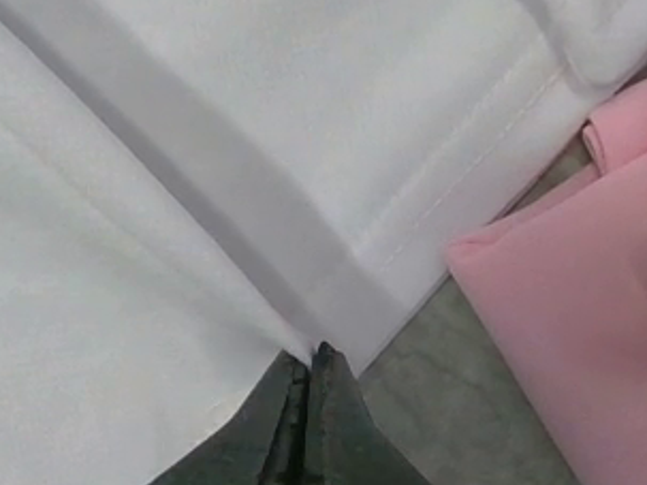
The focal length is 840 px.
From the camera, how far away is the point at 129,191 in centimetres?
15.2

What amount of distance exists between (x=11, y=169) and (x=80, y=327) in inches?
1.31

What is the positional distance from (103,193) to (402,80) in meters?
0.058

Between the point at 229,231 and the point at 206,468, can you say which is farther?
the point at 229,231

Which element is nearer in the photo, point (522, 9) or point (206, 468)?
point (206, 468)

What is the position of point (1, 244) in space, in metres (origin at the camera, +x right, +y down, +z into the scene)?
(-0.061, 0.000, 0.159)

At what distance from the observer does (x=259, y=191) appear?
0.522ft

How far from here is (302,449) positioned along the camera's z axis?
0.324ft

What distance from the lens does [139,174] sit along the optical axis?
15.2cm

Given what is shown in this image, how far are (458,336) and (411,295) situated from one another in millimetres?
15

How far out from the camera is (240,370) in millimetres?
169

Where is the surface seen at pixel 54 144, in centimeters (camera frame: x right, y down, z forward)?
(-4.8, -1.7, 15.0)

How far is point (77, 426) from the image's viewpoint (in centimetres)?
17.0

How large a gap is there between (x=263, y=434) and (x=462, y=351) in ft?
0.268

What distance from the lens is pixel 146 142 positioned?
0.509 feet

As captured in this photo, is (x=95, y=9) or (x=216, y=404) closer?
(x=95, y=9)

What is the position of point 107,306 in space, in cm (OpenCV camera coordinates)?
(-4.2, 1.3, 16.4)

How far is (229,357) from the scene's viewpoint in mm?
168

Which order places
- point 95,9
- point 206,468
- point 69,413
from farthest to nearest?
1. point 69,413
2. point 95,9
3. point 206,468

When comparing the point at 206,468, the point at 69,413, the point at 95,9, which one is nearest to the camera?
the point at 206,468

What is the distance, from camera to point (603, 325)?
15.8 cm

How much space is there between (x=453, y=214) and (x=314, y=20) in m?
0.045

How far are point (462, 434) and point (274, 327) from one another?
49mm
